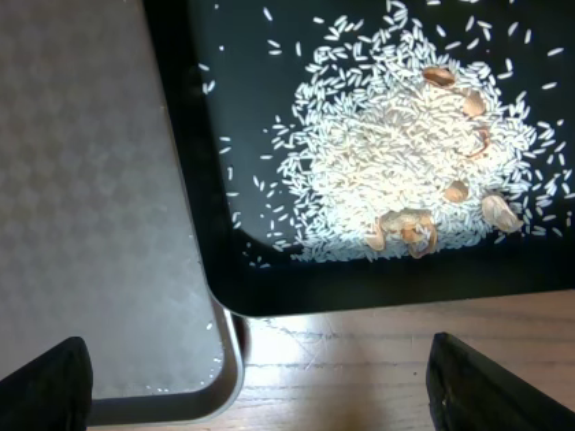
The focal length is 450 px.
Range to the surface at <360, 251>? Measure in centimetres.
Answer:
26.5 centimetres
Let me know the depth of the surface at <556, 14>. Measure in centimetres.
Answer:
22.1 centimetres
Find the depth of the surface at <271, 208>. Measure in centimetres.
Answer:
26.1 centimetres
which is nearer, the surface at <221, 345> or the surface at <559, 54>
Answer:
The surface at <559, 54>
Tell me the distance from the viewpoint to the surface at <278, 397>. Measure in centimetres.
Answer:
31.0 centimetres
